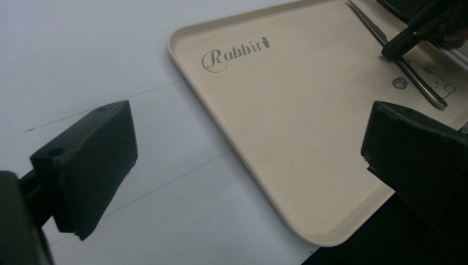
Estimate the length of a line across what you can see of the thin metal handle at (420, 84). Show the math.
Real size ≈ 8.8 cm
Opposite edges: (397, 59), (444, 109)
Size in pixels = √((444 - 397)² + (109 - 59)²) = 69 px
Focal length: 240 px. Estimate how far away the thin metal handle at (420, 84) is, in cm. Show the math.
Depth = focal length · real size / size in pixels = 240 · 8.8 / 69 = 30.6 cm
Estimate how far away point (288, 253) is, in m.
0.180
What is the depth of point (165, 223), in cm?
17.1
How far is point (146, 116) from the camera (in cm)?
21.2
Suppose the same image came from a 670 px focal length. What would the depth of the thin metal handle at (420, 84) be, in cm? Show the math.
Depth = focal length · real size / size in pixels = 670 · 8.8 / 69 = 85.4 cm
